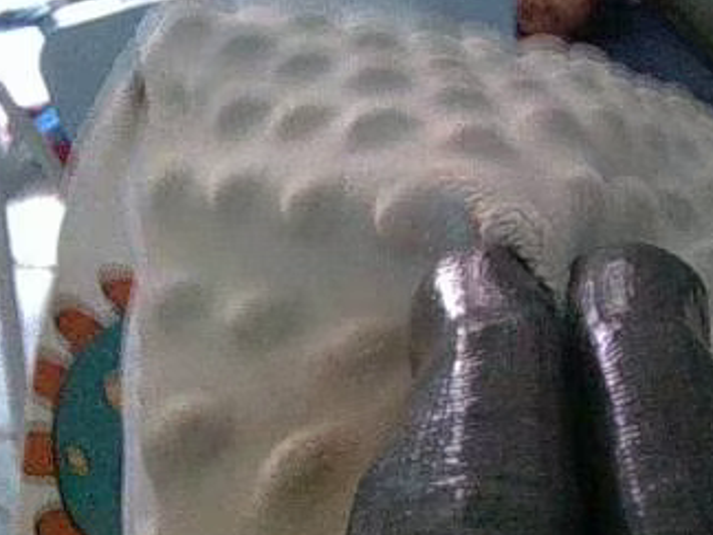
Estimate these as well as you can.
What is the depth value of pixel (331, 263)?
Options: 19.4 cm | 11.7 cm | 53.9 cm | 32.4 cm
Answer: 11.7 cm
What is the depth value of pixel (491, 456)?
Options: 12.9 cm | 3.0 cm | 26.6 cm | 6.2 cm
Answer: 6.2 cm
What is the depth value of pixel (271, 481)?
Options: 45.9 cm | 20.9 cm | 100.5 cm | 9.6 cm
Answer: 9.6 cm
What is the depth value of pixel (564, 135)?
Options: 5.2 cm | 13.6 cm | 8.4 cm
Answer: 13.6 cm
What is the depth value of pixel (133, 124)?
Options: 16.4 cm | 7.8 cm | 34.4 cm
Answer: 16.4 cm
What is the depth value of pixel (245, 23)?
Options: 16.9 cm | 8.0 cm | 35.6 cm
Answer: 16.9 cm
